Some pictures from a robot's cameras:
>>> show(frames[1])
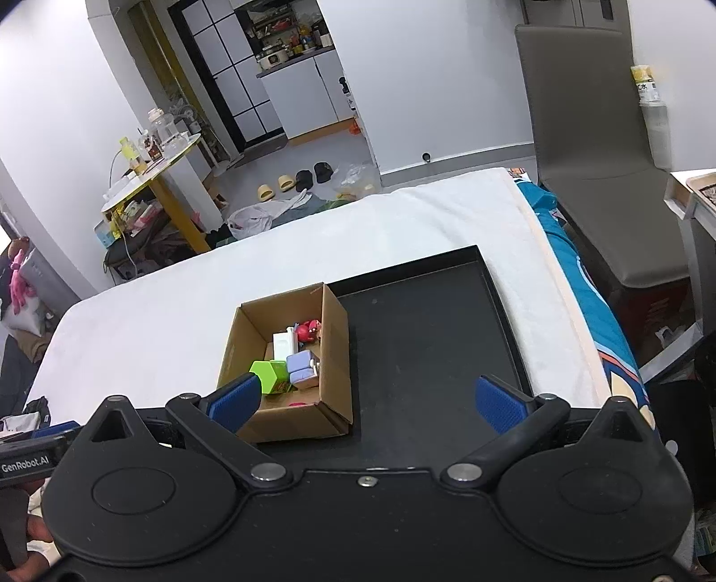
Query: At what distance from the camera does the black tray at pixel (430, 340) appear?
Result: 1.5 ft
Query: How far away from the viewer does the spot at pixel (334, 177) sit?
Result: 5.1 ft
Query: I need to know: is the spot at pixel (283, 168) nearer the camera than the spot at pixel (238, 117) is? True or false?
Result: True
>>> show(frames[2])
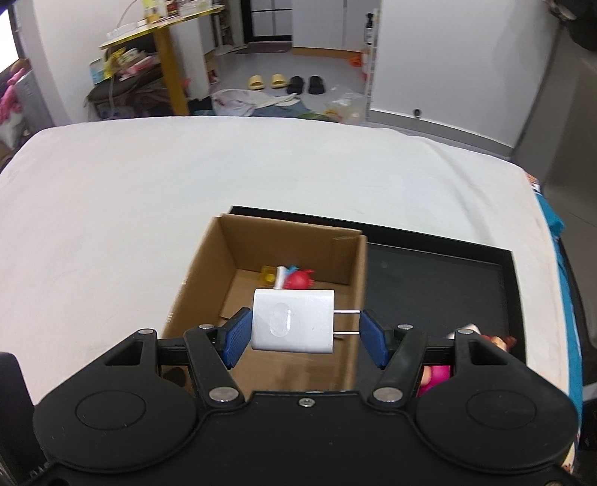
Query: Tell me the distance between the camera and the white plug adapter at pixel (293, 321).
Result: 0.4 ft
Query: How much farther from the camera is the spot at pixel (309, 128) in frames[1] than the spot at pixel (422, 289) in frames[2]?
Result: 7.0 ft
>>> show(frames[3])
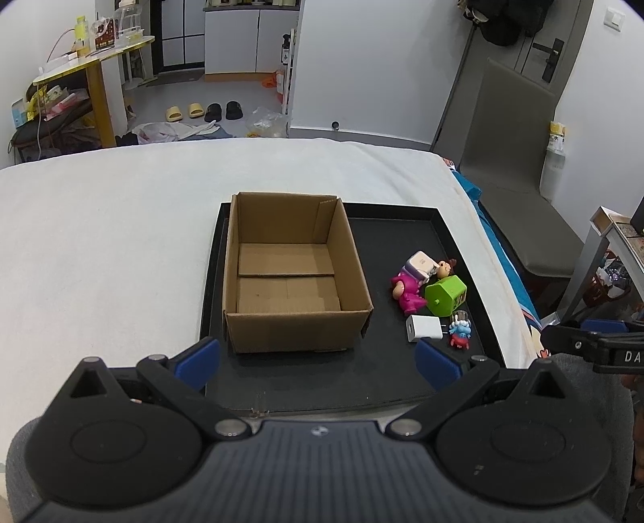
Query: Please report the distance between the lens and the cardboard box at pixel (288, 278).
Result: 1.4 ft
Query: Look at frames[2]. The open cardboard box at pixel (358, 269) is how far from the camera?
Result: 0.8 ft
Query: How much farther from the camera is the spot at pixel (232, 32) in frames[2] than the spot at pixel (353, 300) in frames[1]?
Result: 5.7 ft
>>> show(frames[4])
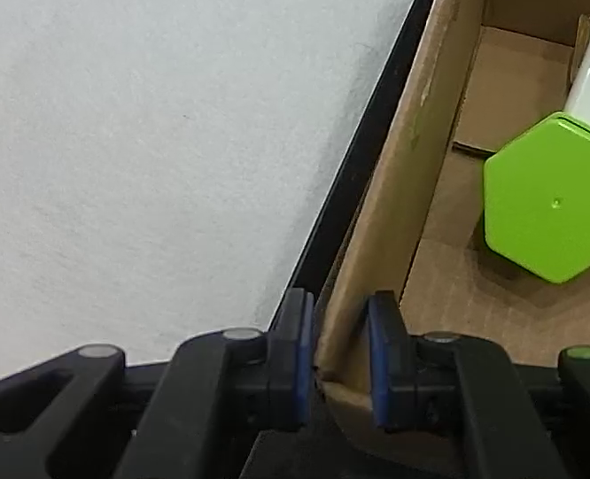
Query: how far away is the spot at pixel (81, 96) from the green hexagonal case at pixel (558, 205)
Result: 0.7 ft
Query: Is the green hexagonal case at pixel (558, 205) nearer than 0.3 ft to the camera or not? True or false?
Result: False
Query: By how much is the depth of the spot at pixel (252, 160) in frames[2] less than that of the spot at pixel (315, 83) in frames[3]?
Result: 2.8 ft
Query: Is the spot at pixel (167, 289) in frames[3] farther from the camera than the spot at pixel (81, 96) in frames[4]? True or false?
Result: True
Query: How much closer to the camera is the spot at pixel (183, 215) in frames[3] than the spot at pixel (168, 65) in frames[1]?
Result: 5.6 ft
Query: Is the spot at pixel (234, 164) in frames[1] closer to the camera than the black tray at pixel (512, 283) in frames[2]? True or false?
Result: False
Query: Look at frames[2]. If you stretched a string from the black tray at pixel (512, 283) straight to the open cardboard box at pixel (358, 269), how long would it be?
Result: 0.8 ft
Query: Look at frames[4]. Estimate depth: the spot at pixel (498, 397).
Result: 0.3 ft
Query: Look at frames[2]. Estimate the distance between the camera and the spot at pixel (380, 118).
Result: 4.4 ft
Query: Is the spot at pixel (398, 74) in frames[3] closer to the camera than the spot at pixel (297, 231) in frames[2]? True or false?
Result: False
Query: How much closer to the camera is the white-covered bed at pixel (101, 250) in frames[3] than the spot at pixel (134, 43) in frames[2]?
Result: 2.1 ft
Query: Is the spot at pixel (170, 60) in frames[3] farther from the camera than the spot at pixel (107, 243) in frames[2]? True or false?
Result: True
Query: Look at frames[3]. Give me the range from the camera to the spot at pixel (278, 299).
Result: 1.3 ft
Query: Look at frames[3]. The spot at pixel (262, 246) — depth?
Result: 1.5 ft
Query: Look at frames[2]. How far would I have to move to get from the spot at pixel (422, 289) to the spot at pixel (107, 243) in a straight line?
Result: 1.6 ft
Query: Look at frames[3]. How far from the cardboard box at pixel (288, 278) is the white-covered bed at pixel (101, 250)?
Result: 1.1 ft
